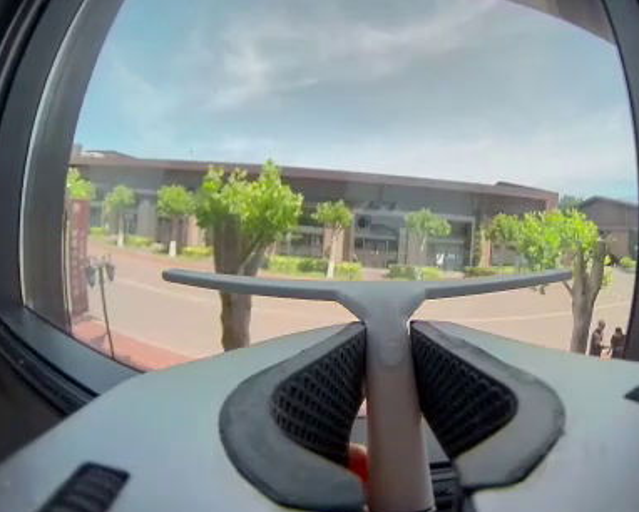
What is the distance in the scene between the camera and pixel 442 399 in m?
0.082

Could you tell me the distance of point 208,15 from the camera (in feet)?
2.595

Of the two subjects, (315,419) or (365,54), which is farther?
(365,54)

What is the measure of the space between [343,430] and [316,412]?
0.087 ft

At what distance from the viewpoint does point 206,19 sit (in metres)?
0.796

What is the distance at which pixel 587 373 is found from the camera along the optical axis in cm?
4.2

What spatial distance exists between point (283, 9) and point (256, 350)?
116.9cm

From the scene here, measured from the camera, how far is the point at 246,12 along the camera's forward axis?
0.751 m

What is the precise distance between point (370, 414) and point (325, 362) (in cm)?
4.1

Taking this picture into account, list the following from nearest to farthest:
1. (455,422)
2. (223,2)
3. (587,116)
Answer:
(455,422)
(587,116)
(223,2)

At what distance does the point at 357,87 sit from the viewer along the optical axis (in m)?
0.739

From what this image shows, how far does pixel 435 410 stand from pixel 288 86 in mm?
962

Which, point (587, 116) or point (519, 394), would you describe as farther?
point (587, 116)

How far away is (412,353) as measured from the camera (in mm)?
104

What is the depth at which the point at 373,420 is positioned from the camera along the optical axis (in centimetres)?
10.1

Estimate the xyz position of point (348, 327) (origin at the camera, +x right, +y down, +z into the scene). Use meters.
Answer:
(0.012, 0.030, 0.108)

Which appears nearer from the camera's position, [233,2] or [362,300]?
[362,300]

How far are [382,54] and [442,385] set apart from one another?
3.250 ft

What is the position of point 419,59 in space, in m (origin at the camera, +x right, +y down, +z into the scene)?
(0.327, -0.702, 0.679)

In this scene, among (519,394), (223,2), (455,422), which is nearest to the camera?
(519,394)

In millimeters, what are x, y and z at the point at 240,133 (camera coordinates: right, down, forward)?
(-303, -425, 850)

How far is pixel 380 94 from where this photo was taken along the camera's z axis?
2.397 ft

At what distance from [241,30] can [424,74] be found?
747 mm
